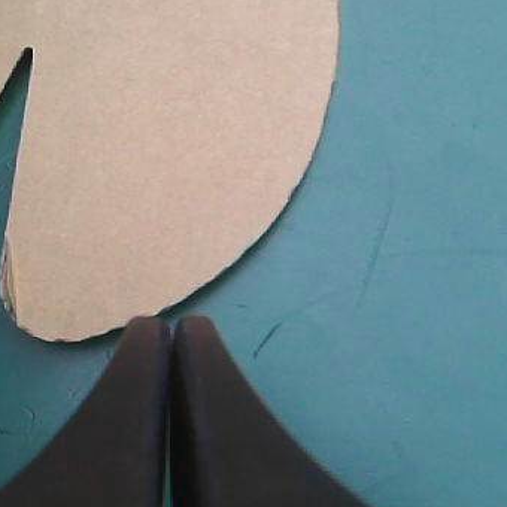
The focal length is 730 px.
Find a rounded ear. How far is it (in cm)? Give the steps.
Pixel: (178, 149)
Edge pixels: (33, 71), (324, 116)
Size in pixels = sqrt((324 - 33)^2 + (116 - 71)^2) = 294 px
Physical size: about 9.1 cm
Depth = focal length * physical size / size in pixels = 730 * 9.1 / 294 = 22.6 cm
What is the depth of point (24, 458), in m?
0.20
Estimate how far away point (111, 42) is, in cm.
23.5
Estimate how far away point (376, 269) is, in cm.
20.8
